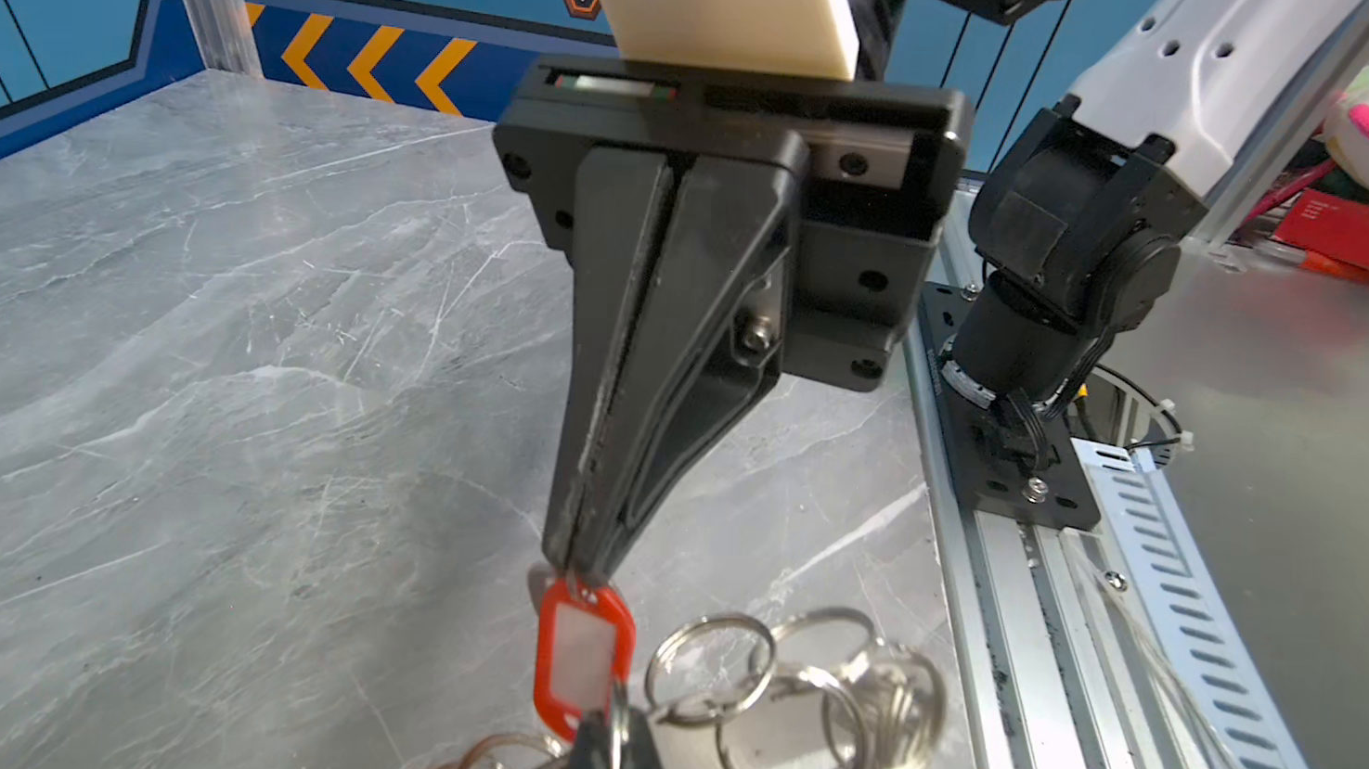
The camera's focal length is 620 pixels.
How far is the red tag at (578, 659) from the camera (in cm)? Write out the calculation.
Physical size: about 1.9 cm
Opposite edges: (537, 656), (630, 663)
Size in pixels = sqrt((630 - 537)^2 + (663 - 656)^2) = 93 px
Depth = focal length * physical size / size in pixels = 620 * 1.9 / 93 = 12.7 cm
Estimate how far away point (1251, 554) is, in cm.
32.4
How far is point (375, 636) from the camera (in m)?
0.253
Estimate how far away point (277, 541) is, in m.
0.280
